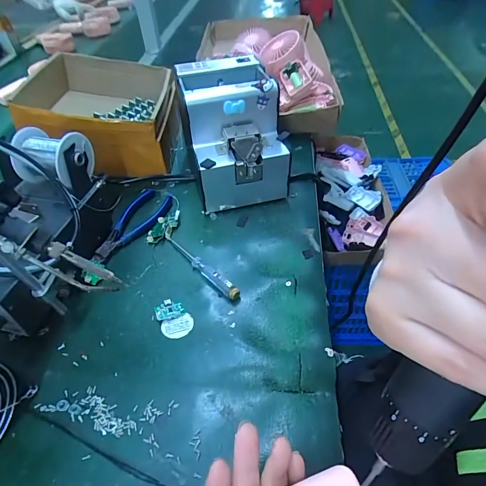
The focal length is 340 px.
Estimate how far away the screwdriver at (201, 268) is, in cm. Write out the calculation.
Edge pixels: (165, 234), (238, 298)
Actual span across the view: about 12.0 cm
Apparent span = sqrt((238 - 165)^2 + (298 - 234)^2) = 97 px
Distance = focal length * actual span / apparent span = 340 * 12.0 / 97 = 42.1 cm
